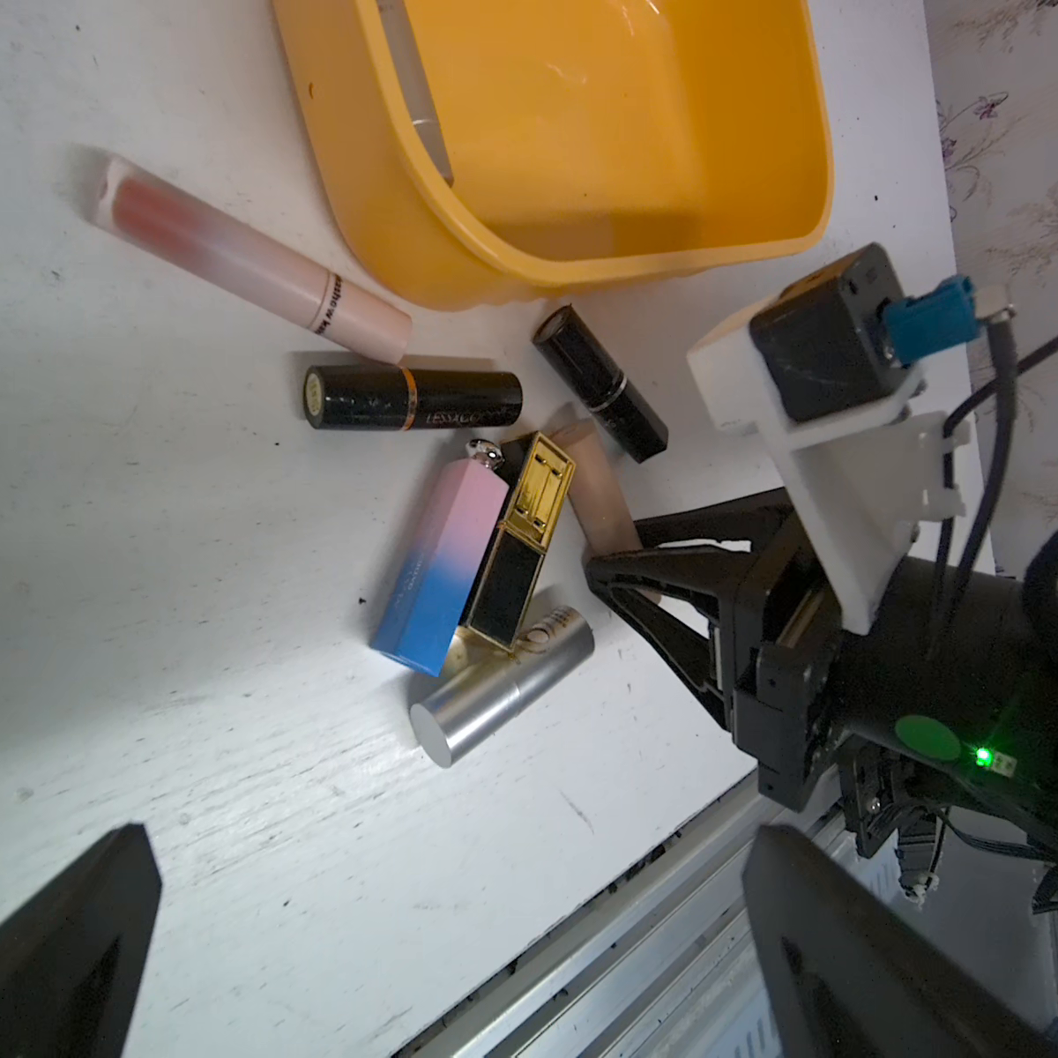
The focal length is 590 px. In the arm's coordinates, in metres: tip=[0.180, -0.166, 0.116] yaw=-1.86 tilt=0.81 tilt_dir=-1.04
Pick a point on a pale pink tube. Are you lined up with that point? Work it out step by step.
Pale pink tube: pixel (147, 211)
Where the gripper would land if lowered vertically: (267, 725)
Error right in the picture ≈ -0.040 m
Error up in the picture ≈ 0.132 m
Picture right, in the arm's axes = (cos(yaw), sin(yaw)) = (cos(-1.86), sin(-1.86)) = (-0.285, -0.958)
Picture up, in the arm's axes = (-sin(yaw), cos(yaw)) = (0.958, -0.285)
Move = error right × picture right + error up × picture up = -0.040 × (-0.285, -0.958) + 0.132 × (0.958, -0.285) = (0.138, 0.001) m
Goal = tip + move = (0.180, -0.166) + (0.138, 0.001) = (0.318, -0.165) m
Length of the move = √(0.138² + 0.001²) = 0.138 m
Lined up (within 0.02 m)? 0.138 ≥ 0.02, so no
